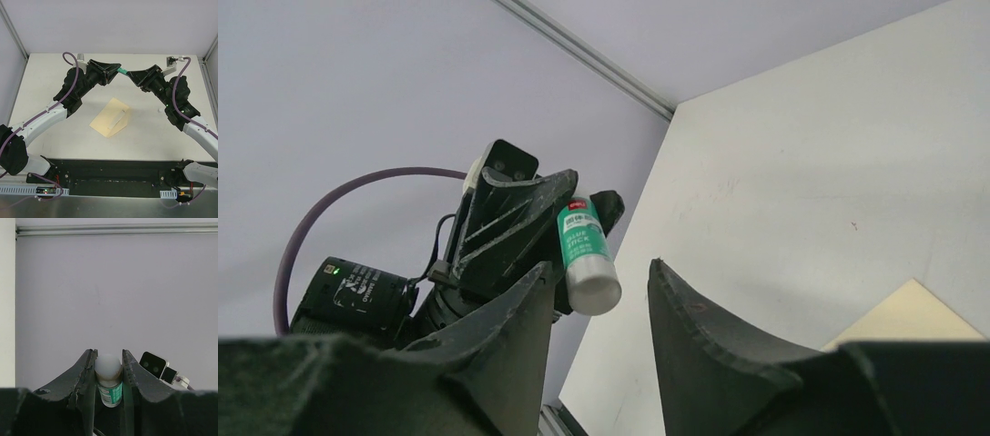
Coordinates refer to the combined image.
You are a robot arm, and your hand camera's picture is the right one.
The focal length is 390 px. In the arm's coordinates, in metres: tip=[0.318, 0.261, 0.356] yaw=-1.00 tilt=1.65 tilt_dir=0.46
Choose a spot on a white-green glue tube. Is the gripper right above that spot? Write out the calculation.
White-green glue tube: pixel (588, 254)
Where the gripper would land: (601, 268)
Offset right in the image ≈ -0.001 m
Offset up in the image ≈ 0.004 m
Image right, in the arm's axes = (cos(yaw), sin(yaw)) = (cos(-1.00), sin(-1.00)) = (0.540, -0.841)
Image up, in the arm's axes = (-sin(yaw), cos(yaw)) = (0.841, 0.540)
Move = offset right · image right + offset up · image up = -0.001 · (0.540, -0.841) + 0.004 · (0.841, 0.540) = (0.003, 0.003) m
Target = tip + move = (0.318, 0.261) + (0.003, 0.003) = (0.321, 0.264) m
Length of the move = √(0.003² + 0.003²) = 0.004 m
Lined up (within 0.02 m)? 0.004 < 0.02, so yes
